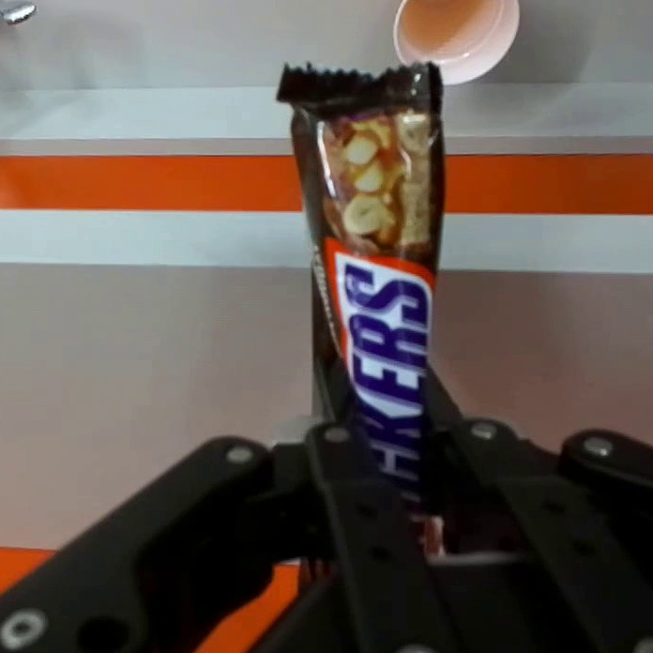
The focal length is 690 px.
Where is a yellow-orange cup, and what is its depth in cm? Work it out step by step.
Pixel: (495, 42)
Opposite edges: (394, 42), (512, 42)
Size in pixels = 512 - 394 = 118 px
Physical size ~ 9.1 cm
Distance = focal length * physical size / size in pixels = 690 * 9.1 / 118 = 53.2 cm
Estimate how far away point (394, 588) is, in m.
0.081
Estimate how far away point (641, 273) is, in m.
0.190
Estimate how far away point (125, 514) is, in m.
0.105
